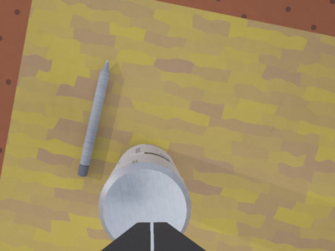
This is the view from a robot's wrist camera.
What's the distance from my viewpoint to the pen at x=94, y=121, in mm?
About 289 millimeters.
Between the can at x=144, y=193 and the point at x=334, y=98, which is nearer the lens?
Should be the can at x=144, y=193.
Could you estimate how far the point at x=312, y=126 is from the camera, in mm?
Depth: 318 millimeters.
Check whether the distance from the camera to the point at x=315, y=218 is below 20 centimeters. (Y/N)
N
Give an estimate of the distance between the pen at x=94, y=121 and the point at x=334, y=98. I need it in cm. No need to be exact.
About 27 centimeters.
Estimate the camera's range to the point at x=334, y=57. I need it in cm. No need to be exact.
I'd estimate 32 centimeters.
